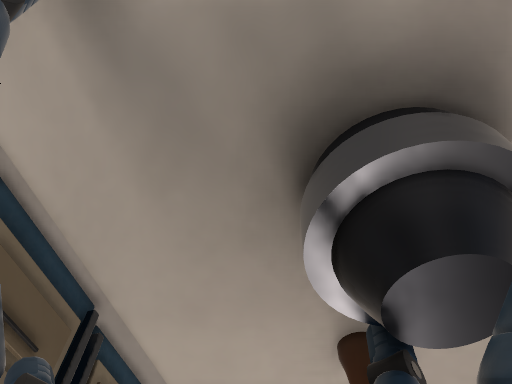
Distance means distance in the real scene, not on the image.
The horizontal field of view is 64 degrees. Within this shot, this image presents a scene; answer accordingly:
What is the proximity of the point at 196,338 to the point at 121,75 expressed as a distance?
7.37 inches

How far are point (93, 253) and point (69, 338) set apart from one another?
56.41 inches

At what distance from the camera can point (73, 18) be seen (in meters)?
0.171

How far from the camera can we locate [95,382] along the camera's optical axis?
1630 millimetres

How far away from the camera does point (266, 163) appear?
8.15 inches

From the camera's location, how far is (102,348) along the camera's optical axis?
1.756 meters

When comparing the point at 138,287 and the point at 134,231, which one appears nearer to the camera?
the point at 134,231

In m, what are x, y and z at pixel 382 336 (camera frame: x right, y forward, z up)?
(0.062, 0.202, -0.071)

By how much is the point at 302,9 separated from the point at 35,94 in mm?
127

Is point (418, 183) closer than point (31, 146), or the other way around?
point (418, 183)

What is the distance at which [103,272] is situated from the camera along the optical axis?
0.831 ft

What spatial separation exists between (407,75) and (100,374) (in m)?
1.829

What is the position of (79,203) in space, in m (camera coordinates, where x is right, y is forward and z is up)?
(-0.097, 0.224, -0.006)

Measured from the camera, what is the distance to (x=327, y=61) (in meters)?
0.178

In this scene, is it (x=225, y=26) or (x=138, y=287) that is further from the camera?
(x=138, y=287)

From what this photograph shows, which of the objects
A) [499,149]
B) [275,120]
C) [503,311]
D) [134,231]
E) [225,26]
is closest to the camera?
[503,311]

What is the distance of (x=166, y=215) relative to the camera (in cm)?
22.7

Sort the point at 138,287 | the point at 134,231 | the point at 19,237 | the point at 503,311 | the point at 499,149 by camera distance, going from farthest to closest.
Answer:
the point at 19,237, the point at 138,287, the point at 134,231, the point at 499,149, the point at 503,311

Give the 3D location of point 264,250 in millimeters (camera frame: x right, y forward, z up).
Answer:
(5, 240, -34)

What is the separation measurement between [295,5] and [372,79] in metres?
0.047

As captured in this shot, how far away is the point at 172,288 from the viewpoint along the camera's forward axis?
260 millimetres

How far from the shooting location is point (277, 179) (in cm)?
21.2

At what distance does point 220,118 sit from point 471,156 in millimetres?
108
